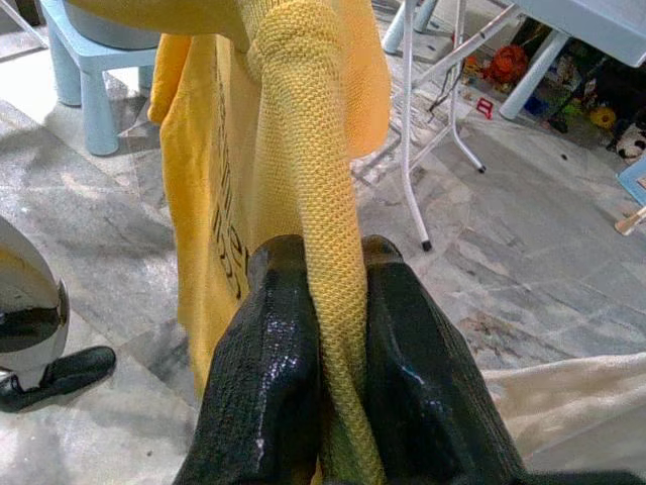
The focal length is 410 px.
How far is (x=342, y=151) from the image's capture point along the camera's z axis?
72mm

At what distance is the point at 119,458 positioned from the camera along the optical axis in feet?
2.337

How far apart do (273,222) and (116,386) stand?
2.704 ft

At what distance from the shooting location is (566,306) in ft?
4.004

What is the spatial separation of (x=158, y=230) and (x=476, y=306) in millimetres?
855

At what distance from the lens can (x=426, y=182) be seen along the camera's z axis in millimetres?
1389

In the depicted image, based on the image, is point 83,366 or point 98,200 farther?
point 98,200

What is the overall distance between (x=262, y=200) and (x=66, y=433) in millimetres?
817

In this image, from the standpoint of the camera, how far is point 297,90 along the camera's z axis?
7.2 cm

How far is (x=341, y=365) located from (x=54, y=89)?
4.745 feet

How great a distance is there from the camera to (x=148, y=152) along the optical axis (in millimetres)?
1145

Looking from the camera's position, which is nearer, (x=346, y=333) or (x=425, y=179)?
(x=346, y=333)

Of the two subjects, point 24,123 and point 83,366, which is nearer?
point 83,366

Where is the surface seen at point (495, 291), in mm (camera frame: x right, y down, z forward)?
(497, 159, 1180)

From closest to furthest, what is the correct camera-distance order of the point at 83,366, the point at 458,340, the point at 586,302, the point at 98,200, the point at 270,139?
the point at 458,340
the point at 270,139
the point at 83,366
the point at 98,200
the point at 586,302

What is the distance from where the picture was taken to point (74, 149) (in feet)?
3.568

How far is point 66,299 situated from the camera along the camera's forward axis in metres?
0.498

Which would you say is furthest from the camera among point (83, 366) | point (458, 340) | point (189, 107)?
point (83, 366)

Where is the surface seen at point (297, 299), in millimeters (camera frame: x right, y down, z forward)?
(-4, 10, 63)

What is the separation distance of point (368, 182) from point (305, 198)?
126.2cm

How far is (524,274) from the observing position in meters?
1.255

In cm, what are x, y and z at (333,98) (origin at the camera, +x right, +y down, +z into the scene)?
(0.2, -2.4, 7.3)

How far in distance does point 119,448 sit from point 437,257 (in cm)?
89.4
